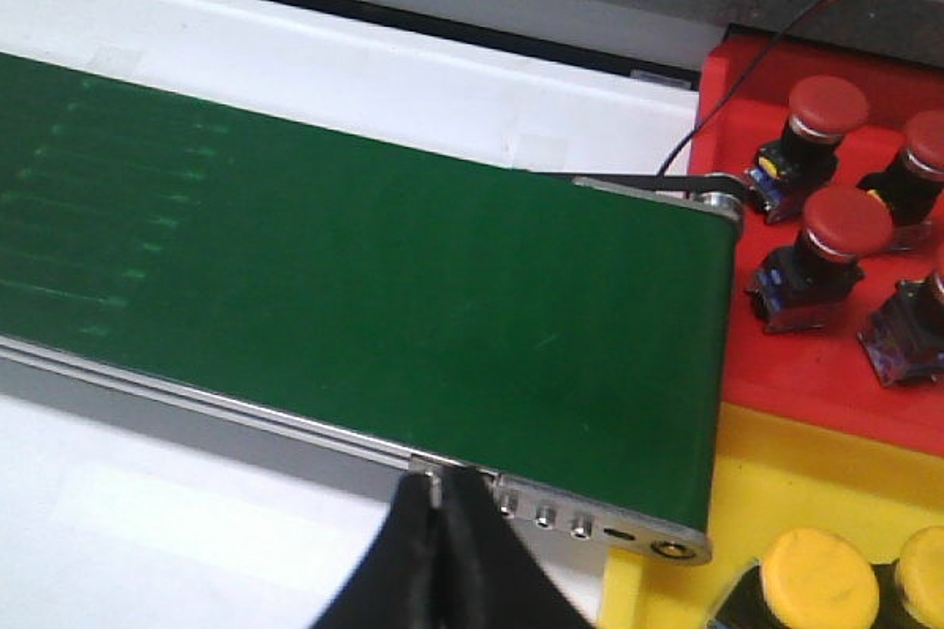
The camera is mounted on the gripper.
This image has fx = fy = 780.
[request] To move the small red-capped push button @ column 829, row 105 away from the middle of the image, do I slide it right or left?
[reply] right
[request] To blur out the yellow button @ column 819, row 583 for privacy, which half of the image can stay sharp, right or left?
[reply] left
